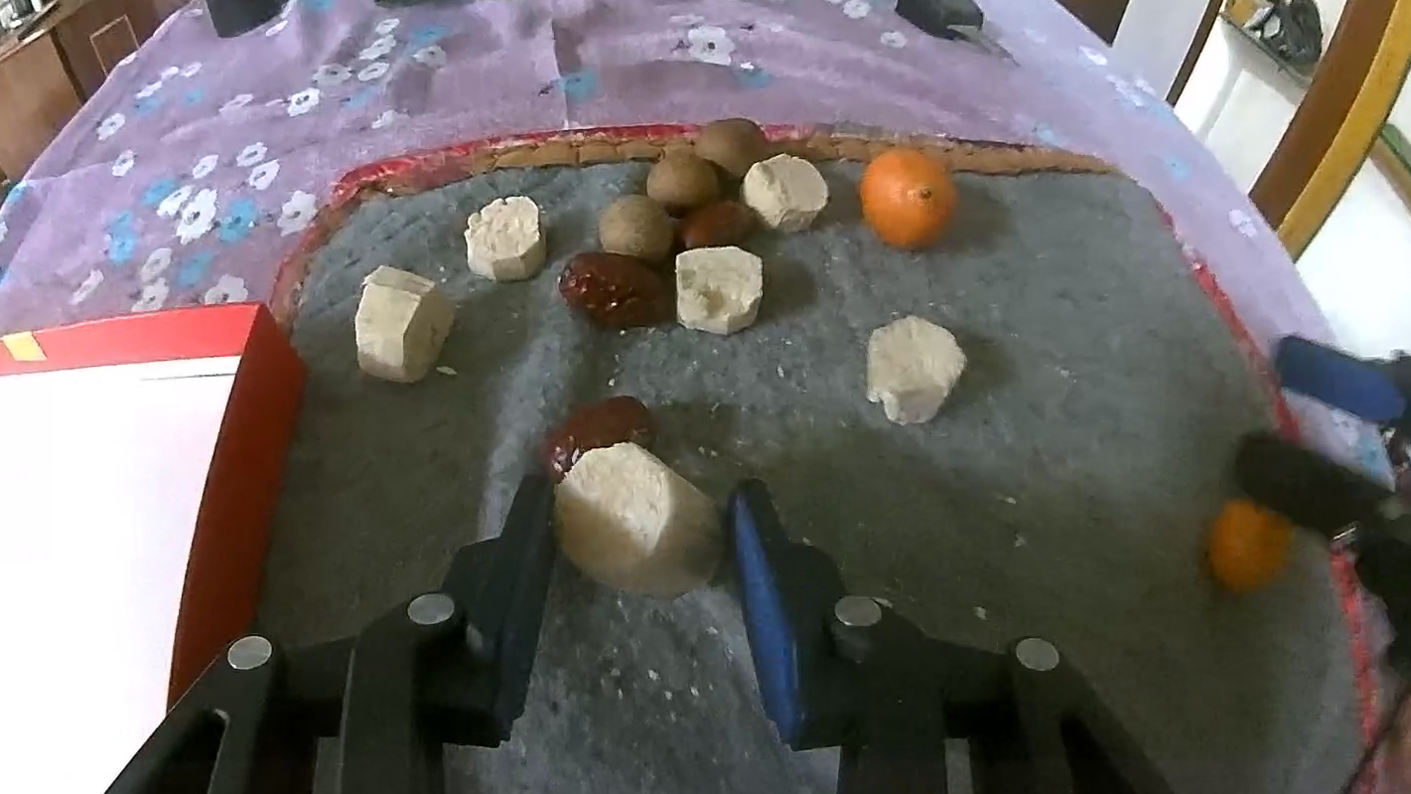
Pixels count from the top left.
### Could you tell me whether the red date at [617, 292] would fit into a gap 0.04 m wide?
yes

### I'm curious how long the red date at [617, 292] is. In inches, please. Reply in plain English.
Physically, the red date at [617, 292] is about 1.2 in in length.

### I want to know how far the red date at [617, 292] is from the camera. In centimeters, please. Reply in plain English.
The red date at [617, 292] appears at a camera distance of 16.8 cm.

